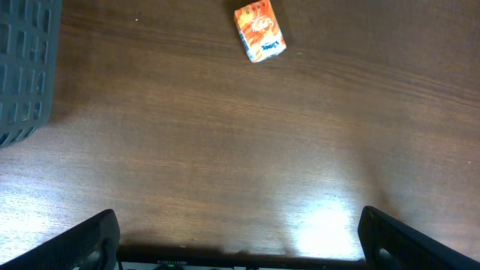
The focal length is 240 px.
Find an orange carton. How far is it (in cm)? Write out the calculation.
Position in the image: (256, 19)
Edges: (241, 37), (277, 24)
Span in the image = √((277 − 241)² + (37 − 24)²) = 38 px
Actual span ≈ 5.5 cm
Depth = focal length × actual span ÷ span in the image = 240 × 5.5 ÷ 38 = 34.7 cm
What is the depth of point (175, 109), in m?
0.365
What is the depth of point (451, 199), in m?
0.465
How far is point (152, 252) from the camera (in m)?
0.377
